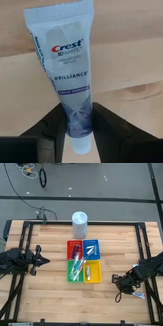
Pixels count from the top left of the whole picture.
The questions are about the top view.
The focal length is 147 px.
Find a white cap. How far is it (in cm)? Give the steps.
Position in the image: (81, 144)
Endpoints: (71, 146), (91, 143)
Apparent size = sqrt((91 - 71)^2 + (146 - 143)^2) = 20 px
Actual size ≈ 1.5 cm
Distance from the camera = focal length * actual size / apparent size = 147 * 1.5 / 20 = 11.0 cm
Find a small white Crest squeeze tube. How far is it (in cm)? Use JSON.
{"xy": [62, 63], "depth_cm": 7.6}
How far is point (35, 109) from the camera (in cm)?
13.4
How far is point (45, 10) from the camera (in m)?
0.069
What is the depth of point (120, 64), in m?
0.133
